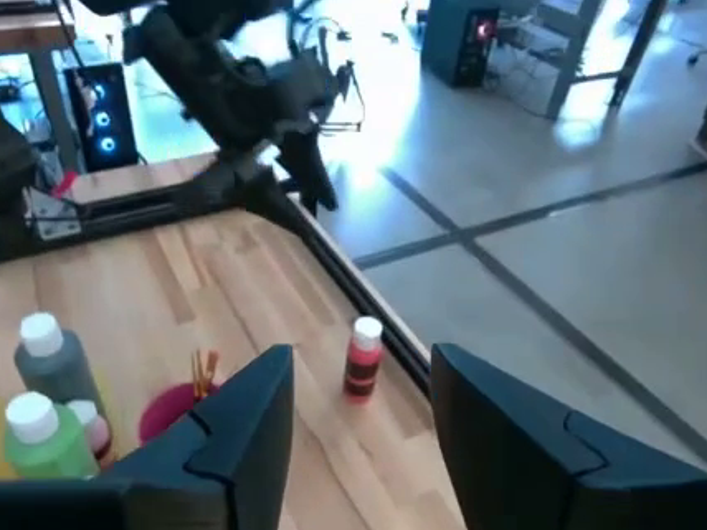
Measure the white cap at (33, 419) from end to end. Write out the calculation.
Real size ≈ 3.5 cm
Edge pixels: (20, 394), (44, 441)
Apparent size = √((44 - 20)² + (441 - 394)²) = 53 px
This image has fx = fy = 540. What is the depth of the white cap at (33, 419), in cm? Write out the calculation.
Distance from the camera = focal length × real size / apparent size = 540 × 3.5 / 53 = 35.7 cm
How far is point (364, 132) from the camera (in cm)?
293.7
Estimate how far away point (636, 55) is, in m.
3.207
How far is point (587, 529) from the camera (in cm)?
5.9
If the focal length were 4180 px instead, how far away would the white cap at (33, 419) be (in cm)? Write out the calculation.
Distance from the camera = focal length × real size / apparent size = 4180 × 3.5 / 53 = 276.0 cm
